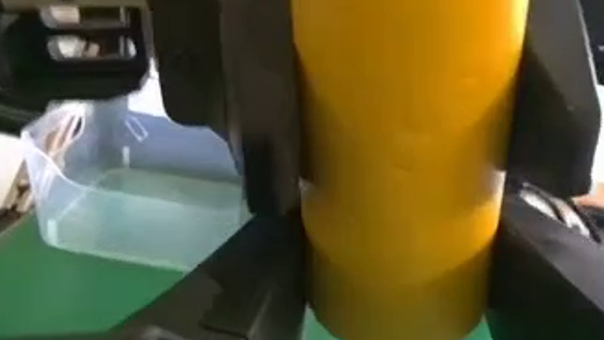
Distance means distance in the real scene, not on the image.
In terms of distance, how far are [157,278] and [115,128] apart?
168 mm

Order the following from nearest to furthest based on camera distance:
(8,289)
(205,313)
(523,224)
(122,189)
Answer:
1. (205,313)
2. (523,224)
3. (8,289)
4. (122,189)

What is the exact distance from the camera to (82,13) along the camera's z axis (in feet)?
0.465

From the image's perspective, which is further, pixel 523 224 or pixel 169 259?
pixel 169 259

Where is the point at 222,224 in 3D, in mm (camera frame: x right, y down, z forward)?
(-52, 35, 414)

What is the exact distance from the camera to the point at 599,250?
3.06 inches

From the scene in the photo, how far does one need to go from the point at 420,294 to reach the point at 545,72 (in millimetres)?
35

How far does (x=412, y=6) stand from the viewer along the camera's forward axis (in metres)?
0.063

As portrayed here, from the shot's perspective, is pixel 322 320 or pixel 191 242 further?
pixel 191 242

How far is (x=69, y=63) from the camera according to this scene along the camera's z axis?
0.490 ft

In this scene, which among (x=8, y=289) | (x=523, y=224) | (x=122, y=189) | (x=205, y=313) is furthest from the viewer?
(x=122, y=189)

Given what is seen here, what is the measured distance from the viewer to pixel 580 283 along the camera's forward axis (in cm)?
6.9

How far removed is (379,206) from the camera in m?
0.077

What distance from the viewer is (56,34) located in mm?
145

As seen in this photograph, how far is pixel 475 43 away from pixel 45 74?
0.385ft

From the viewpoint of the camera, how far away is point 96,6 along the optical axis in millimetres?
137

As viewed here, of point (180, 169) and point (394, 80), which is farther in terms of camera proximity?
point (180, 169)

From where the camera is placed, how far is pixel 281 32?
79 mm

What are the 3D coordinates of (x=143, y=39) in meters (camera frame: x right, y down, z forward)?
(-0.037, -0.031, 0.143)

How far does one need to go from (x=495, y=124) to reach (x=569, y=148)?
1.1 cm

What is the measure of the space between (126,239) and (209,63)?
1.095 ft

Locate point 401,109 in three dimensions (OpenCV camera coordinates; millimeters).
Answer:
(12, -7, 70)

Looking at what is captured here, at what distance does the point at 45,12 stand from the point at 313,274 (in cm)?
9.4
